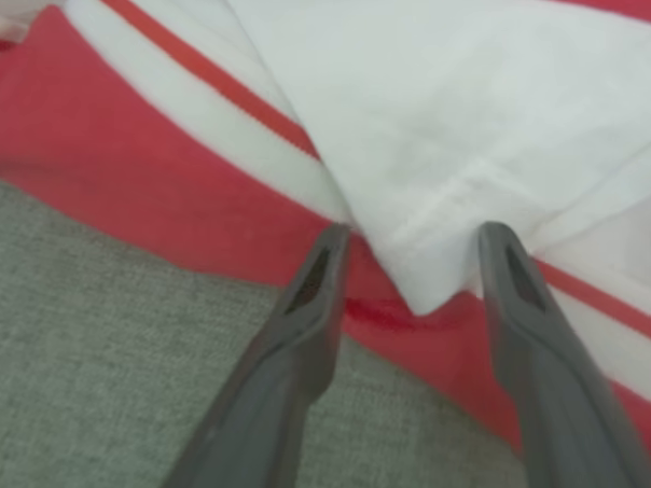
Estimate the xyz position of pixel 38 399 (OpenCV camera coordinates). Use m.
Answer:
(-0.060, 0.033, 0.119)

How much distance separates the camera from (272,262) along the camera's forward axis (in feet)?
0.395

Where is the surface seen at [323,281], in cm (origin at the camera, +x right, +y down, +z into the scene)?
(0.0, 0.7, 9.3)

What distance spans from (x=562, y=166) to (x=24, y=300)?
122 millimetres

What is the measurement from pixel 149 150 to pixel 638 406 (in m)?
0.113

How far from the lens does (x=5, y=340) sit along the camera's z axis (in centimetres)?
12.4

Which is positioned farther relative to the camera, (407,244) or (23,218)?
(23,218)

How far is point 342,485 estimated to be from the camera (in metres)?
0.112

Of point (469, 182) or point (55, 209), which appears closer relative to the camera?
point (469, 182)

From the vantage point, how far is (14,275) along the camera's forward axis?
0.129m

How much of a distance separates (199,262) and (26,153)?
41mm

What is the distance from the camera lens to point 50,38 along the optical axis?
4.58 inches

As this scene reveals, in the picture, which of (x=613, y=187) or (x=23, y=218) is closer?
(x=613, y=187)

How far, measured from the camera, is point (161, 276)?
129 millimetres

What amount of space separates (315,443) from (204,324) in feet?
0.120

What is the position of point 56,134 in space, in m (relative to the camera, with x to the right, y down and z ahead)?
(-0.054, -0.022, 0.113)

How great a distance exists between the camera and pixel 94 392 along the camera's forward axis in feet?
0.391

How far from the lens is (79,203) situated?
0.122 meters

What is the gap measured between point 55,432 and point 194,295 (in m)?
0.038

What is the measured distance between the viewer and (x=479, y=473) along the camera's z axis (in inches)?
4.38

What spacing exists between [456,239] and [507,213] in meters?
0.012
